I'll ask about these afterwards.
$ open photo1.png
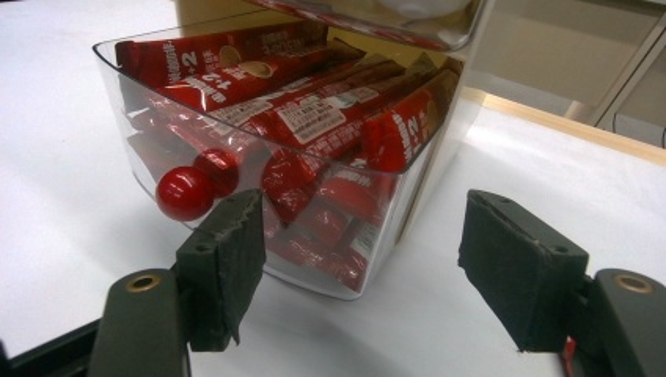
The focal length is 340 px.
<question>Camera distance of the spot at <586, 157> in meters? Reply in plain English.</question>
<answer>Approximately 0.273 m.</answer>
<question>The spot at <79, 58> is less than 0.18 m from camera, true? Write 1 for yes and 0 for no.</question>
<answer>0</answer>
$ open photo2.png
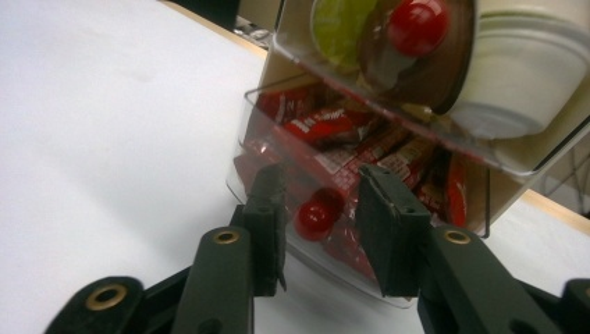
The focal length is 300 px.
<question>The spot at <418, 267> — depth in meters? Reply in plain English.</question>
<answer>Its depth is about 0.073 m.</answer>
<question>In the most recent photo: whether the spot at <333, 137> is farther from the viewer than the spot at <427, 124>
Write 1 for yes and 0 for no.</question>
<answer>1</answer>
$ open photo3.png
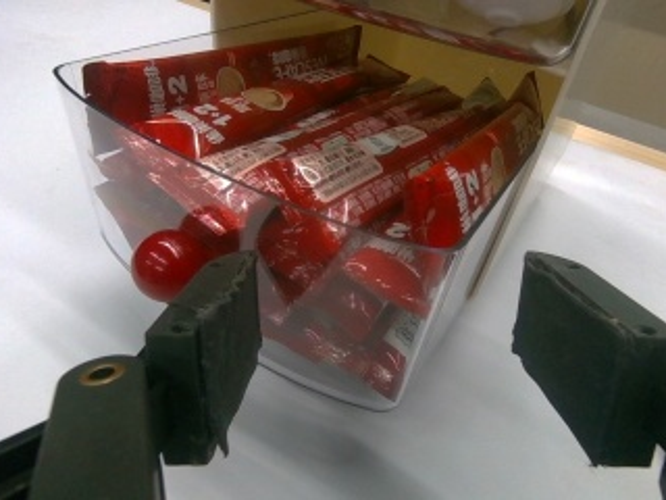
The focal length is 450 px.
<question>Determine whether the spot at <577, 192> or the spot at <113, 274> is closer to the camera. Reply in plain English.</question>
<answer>Looks like the spot at <113, 274>.</answer>
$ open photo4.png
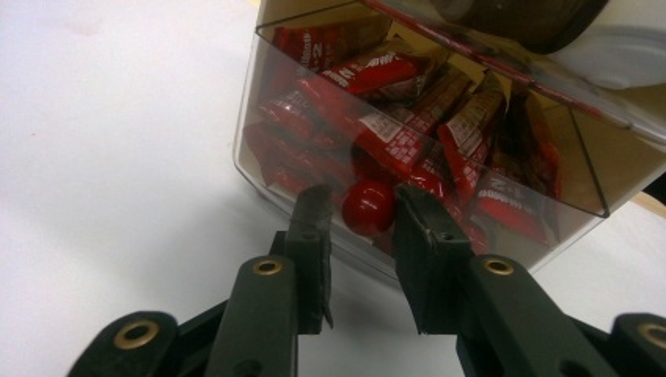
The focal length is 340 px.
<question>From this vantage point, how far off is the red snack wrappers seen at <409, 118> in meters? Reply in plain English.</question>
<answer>It's about 0.124 m away.</answer>
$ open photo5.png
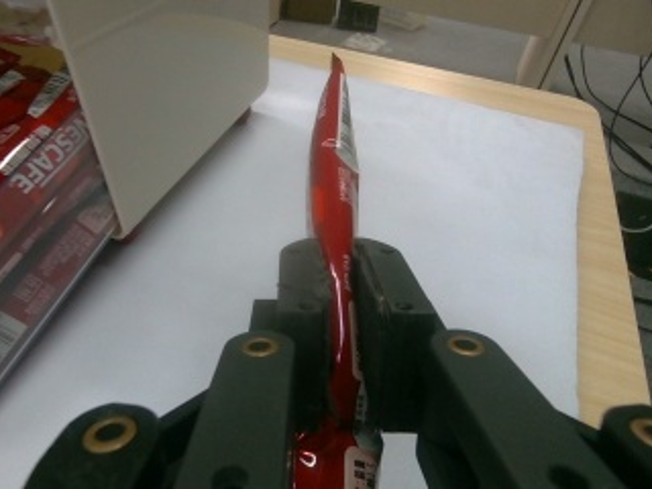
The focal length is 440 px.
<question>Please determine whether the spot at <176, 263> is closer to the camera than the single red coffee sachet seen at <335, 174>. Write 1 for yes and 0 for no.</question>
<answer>0</answer>
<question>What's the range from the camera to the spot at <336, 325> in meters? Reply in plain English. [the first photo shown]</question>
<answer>The camera is 0.140 m from the spot at <336, 325>.</answer>
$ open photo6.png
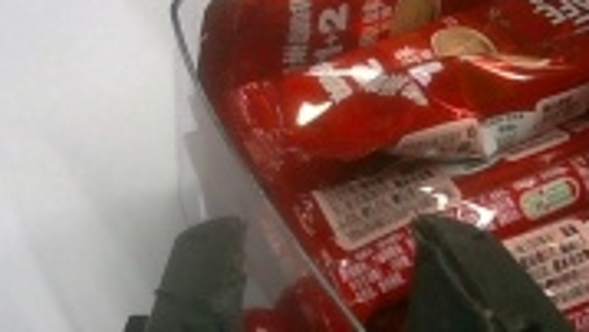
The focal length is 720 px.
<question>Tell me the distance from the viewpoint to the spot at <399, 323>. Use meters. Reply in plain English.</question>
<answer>0.106 m.</answer>
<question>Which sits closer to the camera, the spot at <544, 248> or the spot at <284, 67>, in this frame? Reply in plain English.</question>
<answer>It's the spot at <544, 248>.</answer>
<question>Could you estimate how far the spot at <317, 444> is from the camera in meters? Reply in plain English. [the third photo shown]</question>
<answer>Looks like 0.139 m.</answer>
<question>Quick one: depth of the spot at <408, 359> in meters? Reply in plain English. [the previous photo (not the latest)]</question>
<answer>I'd estimate 0.076 m.</answer>
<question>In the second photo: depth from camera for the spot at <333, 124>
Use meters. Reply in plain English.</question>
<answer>Somewhere near 0.162 m.</answer>
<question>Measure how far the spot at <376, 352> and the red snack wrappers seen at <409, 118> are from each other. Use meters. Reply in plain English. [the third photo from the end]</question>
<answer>They're about 0.090 m apart.</answer>
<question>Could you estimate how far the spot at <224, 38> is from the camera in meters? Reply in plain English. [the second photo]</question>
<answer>Maybe 0.425 m.</answer>
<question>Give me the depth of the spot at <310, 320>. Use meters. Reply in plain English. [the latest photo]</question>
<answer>Its depth is about 0.099 m.</answer>
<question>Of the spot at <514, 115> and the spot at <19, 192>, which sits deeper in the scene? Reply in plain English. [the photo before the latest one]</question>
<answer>It's the spot at <514, 115>.</answer>
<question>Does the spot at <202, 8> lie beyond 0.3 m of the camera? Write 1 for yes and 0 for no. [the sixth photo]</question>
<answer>0</answer>
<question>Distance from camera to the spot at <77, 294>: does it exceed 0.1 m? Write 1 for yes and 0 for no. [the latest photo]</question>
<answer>1</answer>
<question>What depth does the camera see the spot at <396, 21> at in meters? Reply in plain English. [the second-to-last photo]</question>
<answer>It's 2.060 m away.</answer>
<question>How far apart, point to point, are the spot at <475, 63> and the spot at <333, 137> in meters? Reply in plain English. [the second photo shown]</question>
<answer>0.072 m</answer>
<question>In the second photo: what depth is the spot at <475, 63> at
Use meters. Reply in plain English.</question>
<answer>Approximately 0.104 m.</answer>
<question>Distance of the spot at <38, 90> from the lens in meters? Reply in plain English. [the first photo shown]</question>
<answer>Its depth is about 0.247 m.</answer>
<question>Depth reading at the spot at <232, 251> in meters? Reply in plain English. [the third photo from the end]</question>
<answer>Close to 0.143 m.</answer>
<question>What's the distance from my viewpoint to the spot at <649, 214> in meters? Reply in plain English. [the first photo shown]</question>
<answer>It's roughly 0.226 m from the lens.</answer>
